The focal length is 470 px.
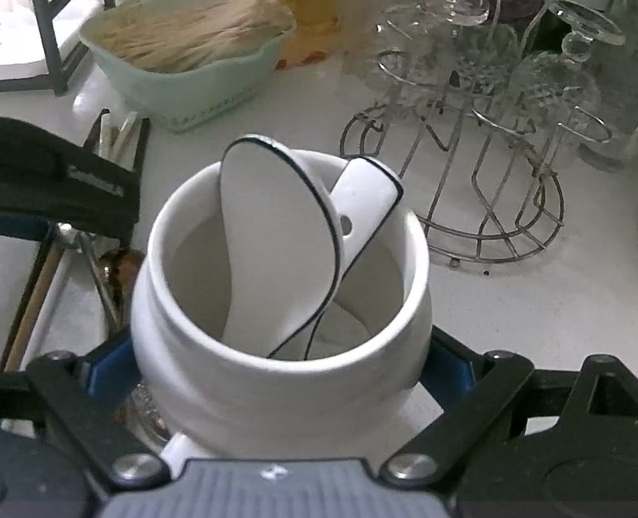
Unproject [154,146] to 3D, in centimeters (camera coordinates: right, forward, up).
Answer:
(-11.4, 30.5, 7.8)

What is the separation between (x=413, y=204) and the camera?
0.971ft

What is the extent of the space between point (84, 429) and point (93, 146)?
279 mm

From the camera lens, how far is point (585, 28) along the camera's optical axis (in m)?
0.237

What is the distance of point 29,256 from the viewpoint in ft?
0.776

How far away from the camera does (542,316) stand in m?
0.258

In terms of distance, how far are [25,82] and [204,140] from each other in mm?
182

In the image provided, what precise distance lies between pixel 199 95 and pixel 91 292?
0.144 m

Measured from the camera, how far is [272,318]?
109 mm

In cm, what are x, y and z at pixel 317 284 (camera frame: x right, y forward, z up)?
(0.0, 10.1, -0.6)

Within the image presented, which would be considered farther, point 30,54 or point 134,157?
point 30,54

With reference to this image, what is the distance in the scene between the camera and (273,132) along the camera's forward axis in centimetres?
32.8

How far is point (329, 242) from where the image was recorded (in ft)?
0.320

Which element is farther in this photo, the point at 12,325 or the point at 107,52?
the point at 107,52

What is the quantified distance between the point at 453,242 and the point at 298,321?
0.200 m

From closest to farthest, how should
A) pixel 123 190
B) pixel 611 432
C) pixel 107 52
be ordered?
pixel 611 432, pixel 123 190, pixel 107 52

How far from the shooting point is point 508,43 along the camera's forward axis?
0.263 metres
